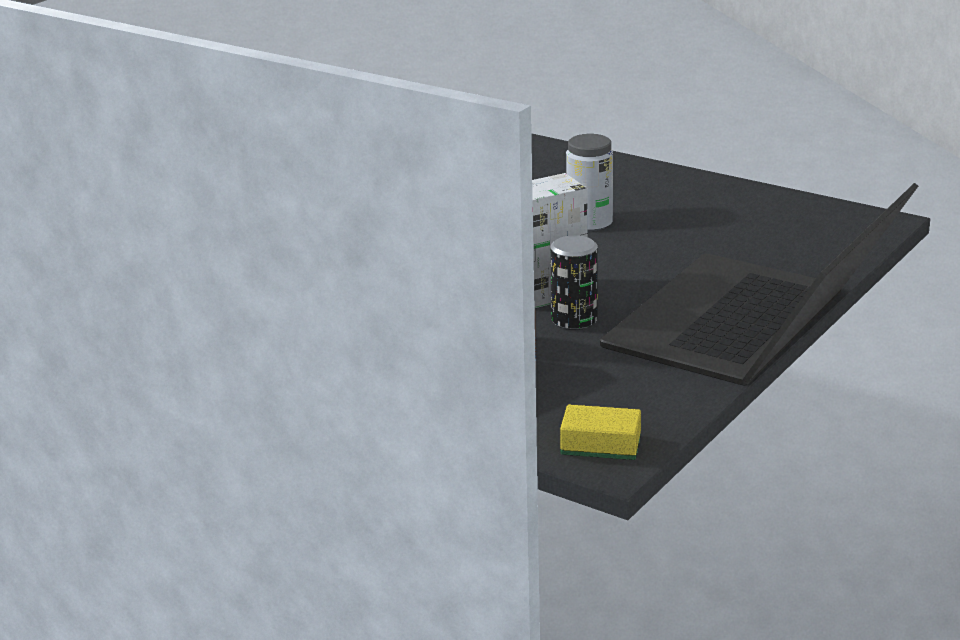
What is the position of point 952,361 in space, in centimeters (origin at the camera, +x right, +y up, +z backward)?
(118.8, -10.4, -409.9)

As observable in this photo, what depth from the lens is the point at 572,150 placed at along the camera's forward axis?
8.457 ft

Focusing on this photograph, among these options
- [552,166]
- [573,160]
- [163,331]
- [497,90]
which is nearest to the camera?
[163,331]

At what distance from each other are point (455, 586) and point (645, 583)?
155.9 cm

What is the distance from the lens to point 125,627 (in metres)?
2.249

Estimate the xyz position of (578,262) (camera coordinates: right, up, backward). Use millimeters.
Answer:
(137, 80, -2272)

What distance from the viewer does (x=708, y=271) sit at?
8.054ft

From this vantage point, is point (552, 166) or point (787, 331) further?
point (552, 166)

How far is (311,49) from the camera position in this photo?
6545 millimetres

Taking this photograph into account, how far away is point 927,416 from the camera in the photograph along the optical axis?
12.680ft

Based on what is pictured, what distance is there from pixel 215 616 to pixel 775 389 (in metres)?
2.180

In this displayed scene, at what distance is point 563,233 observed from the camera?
2.356 metres

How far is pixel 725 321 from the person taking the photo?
2308 millimetres

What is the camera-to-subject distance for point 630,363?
2.232 m

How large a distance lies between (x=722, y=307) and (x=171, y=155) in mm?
891

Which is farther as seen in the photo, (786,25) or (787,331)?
(786,25)

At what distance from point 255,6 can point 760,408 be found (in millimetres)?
3931
